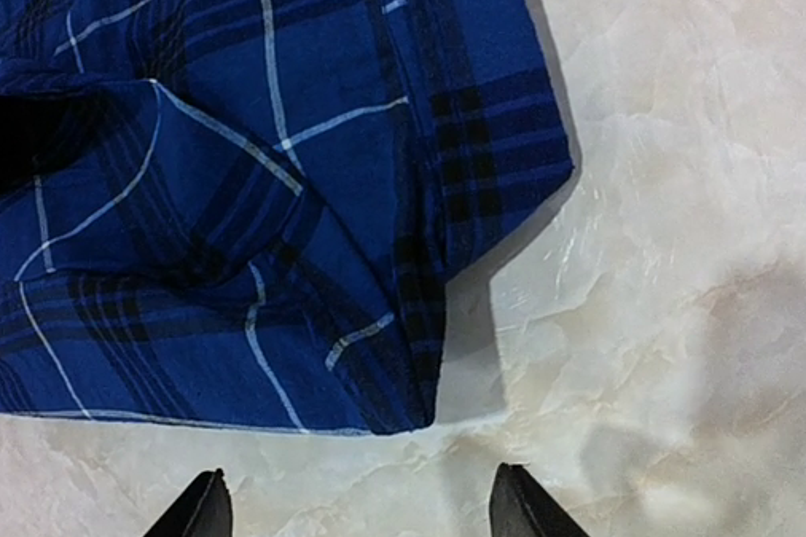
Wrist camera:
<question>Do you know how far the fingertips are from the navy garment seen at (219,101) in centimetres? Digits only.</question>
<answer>14.1</answer>
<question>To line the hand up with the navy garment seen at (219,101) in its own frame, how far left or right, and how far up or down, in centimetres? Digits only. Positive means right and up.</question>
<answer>[-4.9, 4.7]</answer>
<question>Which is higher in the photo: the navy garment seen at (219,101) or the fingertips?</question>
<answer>the navy garment seen at (219,101)</answer>
